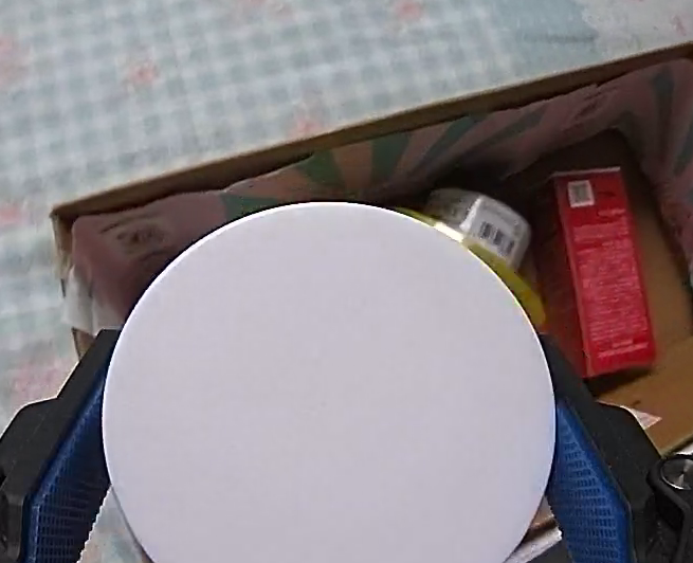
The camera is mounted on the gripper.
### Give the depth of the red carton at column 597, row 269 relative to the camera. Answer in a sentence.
The z-distance from the camera to the red carton at column 597, row 269 is 307 millimeters.

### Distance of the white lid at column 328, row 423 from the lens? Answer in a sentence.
The estimated depth of the white lid at column 328, row 423 from the camera is 94 millimeters.

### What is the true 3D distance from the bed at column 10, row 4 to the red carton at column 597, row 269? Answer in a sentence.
The distance from the bed at column 10, row 4 to the red carton at column 597, row 269 is 371 millimeters.

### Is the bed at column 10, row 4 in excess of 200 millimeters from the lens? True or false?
true

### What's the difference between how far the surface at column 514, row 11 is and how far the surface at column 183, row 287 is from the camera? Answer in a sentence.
The surface at column 514, row 11 is farther from the camera than the surface at column 183, row 287 by 275 millimeters.

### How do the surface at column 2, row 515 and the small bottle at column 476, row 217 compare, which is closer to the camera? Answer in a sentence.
In the depth comparison of the surface at column 2, row 515 and the small bottle at column 476, row 217, the closer one is the surface at column 2, row 515.

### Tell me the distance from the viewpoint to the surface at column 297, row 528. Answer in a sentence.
The camera sees the surface at column 297, row 528 at a depth of 88 millimeters.

